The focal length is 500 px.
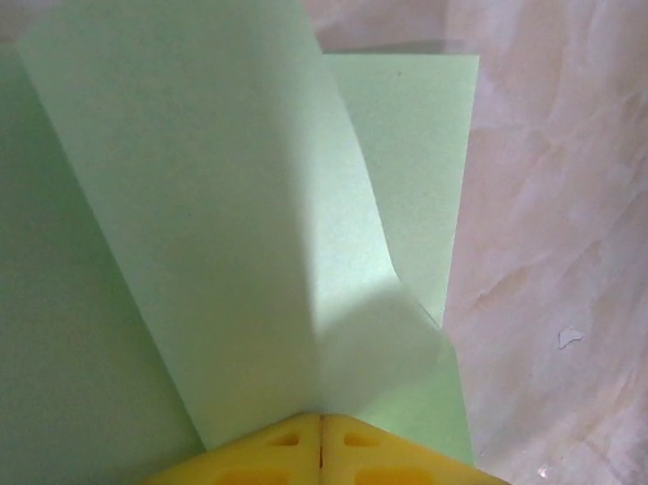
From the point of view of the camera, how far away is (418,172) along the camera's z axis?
0.291 feet

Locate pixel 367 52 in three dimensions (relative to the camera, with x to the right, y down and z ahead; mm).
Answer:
(7, -28, 76)

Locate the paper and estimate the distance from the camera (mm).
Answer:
(186, 188), 64 mm

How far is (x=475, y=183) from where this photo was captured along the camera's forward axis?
10.1cm

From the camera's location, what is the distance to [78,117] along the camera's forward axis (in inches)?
2.13

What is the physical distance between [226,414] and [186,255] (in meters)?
0.03

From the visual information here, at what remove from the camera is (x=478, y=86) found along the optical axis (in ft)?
0.31

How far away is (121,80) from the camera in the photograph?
0.06 metres

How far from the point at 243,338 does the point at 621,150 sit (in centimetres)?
11.8

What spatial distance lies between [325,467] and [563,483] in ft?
0.54

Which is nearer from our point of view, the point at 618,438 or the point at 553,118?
the point at 553,118

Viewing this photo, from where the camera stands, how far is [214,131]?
0.210 feet

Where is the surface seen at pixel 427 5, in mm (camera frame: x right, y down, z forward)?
(16, -38, 80)

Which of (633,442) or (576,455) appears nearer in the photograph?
(576,455)

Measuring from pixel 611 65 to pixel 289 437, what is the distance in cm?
11.3

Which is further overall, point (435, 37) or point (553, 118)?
point (553, 118)

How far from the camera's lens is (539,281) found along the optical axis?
0.13 meters

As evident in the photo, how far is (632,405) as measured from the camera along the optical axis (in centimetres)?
21.6
